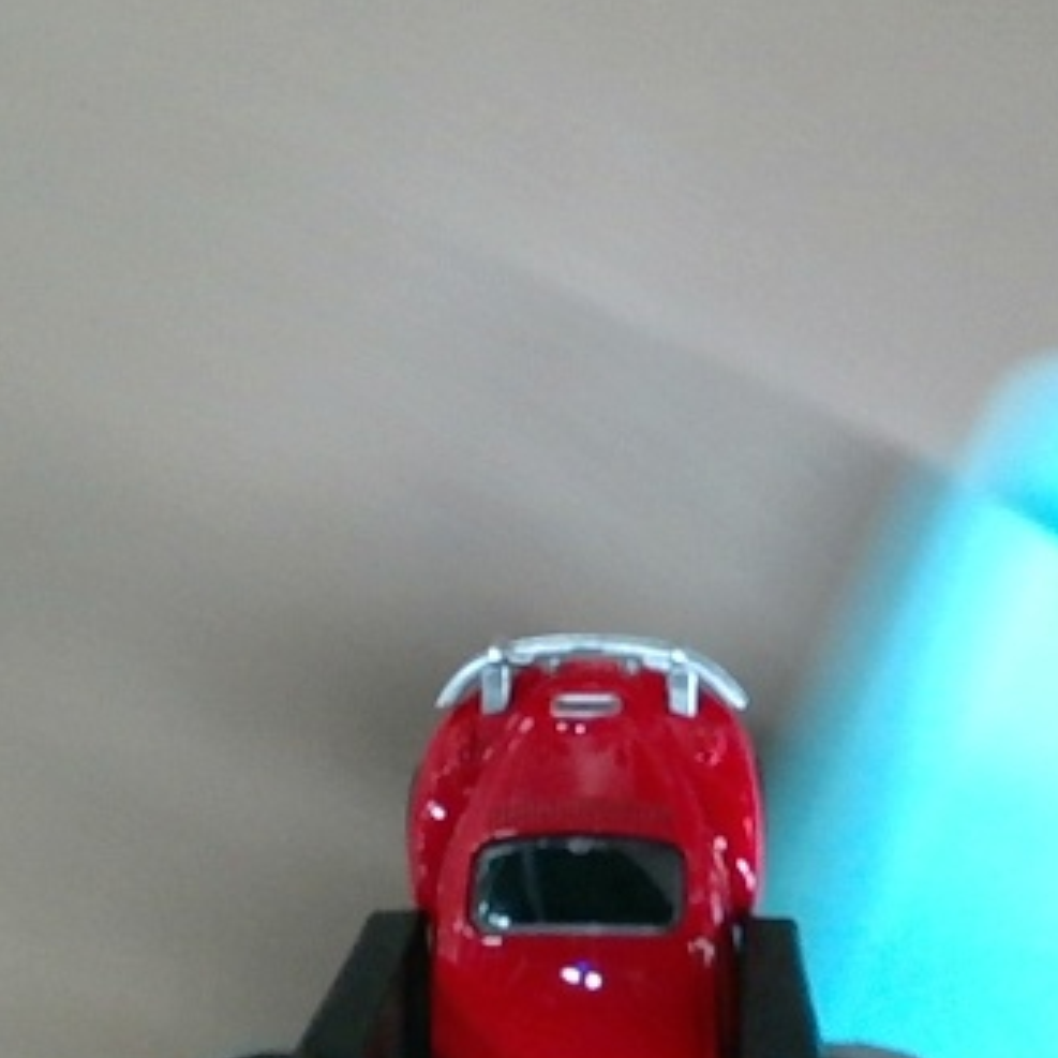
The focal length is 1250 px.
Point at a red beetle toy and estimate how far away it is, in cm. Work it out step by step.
Pixel: (586, 799)
Edge pixels: (432, 969), (734, 969)
Apparent size = 734 - 432 = 302 px
Physical size ≈ 3.5 cm
Depth = focal length * physical size / apparent size = 1250 * 3.5 / 302 = 14.5 cm
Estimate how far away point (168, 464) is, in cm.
28.3
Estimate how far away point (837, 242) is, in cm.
28.8
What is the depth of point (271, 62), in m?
0.28
